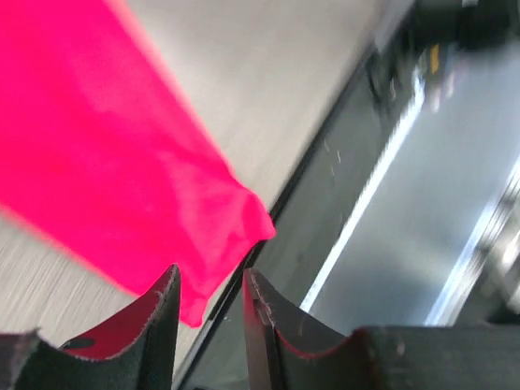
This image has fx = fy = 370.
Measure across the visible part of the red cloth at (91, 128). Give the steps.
Physical size ≈ 16.7 cm
Opposite edges: (29, 224), (146, 45)
Size in pixels = √((146 - 29)² + (224 - 45)²) = 214 px
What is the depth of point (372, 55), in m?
0.433
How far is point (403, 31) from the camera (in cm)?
44.7
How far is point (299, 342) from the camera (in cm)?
7.2
